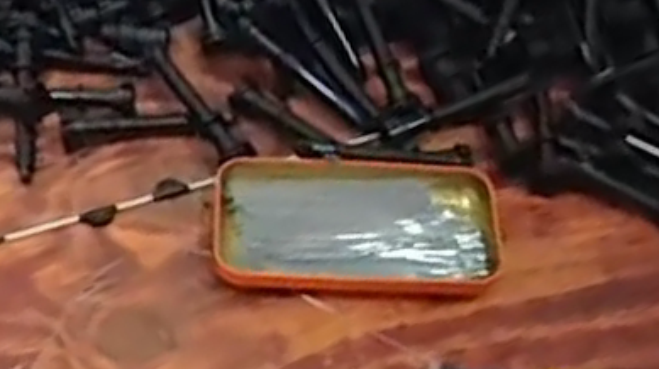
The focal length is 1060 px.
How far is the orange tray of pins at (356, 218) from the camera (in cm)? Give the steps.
Edge pixels: (212, 222), (499, 230)
Real size ~ 14.5 cm
Size in the image = sqrt((499 - 212)**2 + (230 - 222)**2) = 287 px
Depth = focal length * real size / size in the image = 1060 * 14.5 / 287 = 53.6 cm
